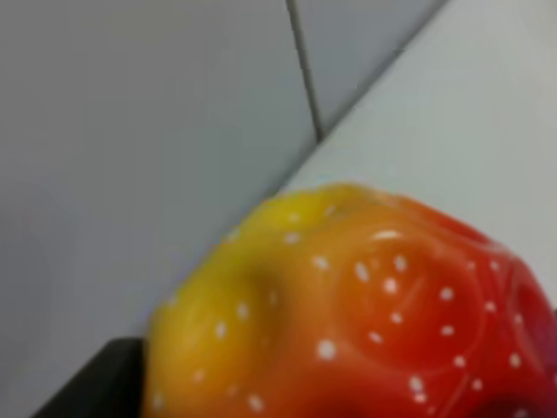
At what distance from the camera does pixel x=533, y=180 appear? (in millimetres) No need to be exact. 383
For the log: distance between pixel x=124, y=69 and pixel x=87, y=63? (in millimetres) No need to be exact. 18
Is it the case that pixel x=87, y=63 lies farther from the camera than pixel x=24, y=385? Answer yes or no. No.
